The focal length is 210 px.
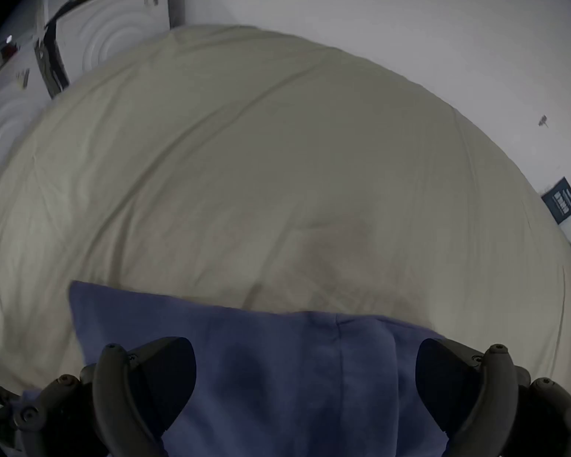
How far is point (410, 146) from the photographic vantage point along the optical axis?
0.220 m

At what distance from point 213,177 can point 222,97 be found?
0.443 feet

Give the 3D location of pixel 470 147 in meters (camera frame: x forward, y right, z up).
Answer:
(0.268, 0.336, 0.160)

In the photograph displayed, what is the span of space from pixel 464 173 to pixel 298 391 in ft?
1.077

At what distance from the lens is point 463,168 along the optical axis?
0.225 meters

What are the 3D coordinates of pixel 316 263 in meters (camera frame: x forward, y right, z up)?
(0.138, 0.021, -0.024)

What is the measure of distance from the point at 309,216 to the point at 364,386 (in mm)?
124

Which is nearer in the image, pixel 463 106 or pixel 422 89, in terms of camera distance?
pixel 422 89

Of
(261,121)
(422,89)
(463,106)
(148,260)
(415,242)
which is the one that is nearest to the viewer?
(148,260)

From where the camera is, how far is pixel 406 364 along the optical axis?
107mm

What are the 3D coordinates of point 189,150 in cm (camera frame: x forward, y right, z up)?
(17.6, -9.0, 7.3)

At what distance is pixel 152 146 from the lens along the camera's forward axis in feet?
0.577

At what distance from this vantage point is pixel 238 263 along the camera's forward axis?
133 millimetres

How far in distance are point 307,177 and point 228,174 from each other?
0.214 ft

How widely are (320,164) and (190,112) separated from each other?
162 millimetres

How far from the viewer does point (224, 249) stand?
0.137 metres

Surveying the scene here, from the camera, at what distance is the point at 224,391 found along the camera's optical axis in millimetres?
95

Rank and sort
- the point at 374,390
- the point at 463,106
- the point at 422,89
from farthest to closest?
1. the point at 463,106
2. the point at 422,89
3. the point at 374,390

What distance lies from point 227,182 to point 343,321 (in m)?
0.132

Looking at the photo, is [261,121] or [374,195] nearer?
[374,195]

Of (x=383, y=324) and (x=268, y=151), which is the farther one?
(x=268, y=151)

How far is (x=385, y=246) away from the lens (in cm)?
15.0

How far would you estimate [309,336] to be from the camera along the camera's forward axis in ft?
0.380
